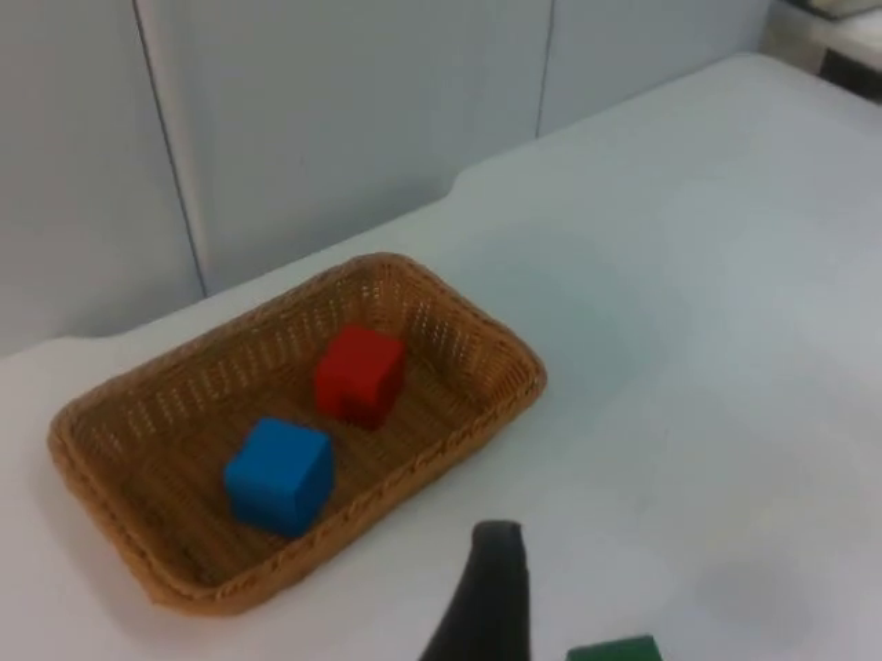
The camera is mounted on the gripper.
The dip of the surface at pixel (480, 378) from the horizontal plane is 71 degrees.
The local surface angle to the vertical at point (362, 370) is 87 degrees.
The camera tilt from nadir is 47 degrees.
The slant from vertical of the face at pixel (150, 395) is 16 degrees.
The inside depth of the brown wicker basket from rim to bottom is 0.06 metres.
